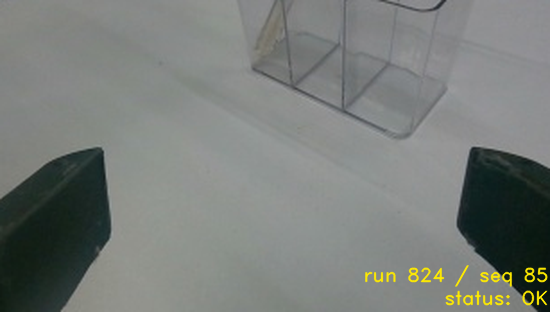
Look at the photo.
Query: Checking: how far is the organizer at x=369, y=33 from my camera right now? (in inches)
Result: 7.7 in
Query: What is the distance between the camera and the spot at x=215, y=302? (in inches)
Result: 7.5 in
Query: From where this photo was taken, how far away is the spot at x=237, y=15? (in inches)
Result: 13.5 in
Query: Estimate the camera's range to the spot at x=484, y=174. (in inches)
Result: 3.2 in
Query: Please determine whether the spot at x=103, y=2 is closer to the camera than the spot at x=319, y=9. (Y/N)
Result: N
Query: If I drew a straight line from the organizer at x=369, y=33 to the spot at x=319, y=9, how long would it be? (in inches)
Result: 1.2 in
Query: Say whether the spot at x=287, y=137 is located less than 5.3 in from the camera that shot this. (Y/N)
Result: N
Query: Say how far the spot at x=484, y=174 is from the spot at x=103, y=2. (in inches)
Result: 16.3 in
